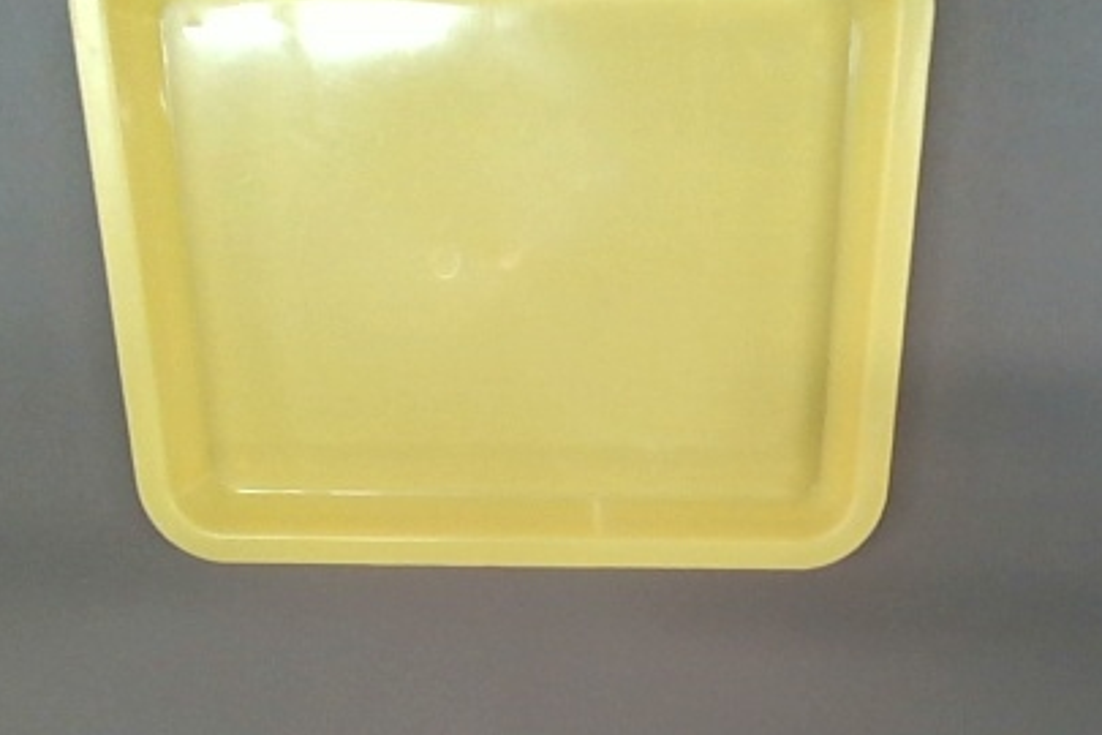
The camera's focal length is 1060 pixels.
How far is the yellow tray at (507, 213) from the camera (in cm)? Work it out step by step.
Real size ≈ 33.3 cm
Edge pixels: (104, 236), (910, 236)
Apparent size = 910 - 104 = 806 px
Depth = focal length × real size / apparent size = 1060 × 33.3 / 806 = 43.8 cm
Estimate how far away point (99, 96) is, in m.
0.416
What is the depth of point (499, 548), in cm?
47.7
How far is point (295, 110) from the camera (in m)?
0.443
